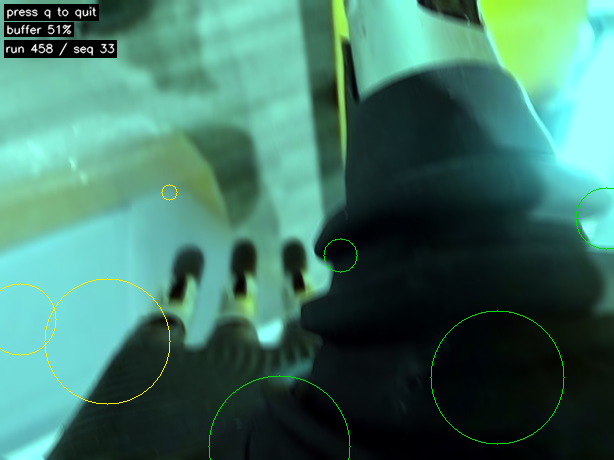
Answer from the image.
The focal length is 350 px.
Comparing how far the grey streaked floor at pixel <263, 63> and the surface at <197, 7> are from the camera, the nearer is the surface at <197, 7>.
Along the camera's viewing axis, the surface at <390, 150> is 6.1cm out.
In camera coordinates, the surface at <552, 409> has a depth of 4.3cm.
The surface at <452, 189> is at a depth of 5.1cm.
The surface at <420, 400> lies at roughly 4.8cm from the camera.
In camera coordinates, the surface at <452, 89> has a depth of 6.1cm.
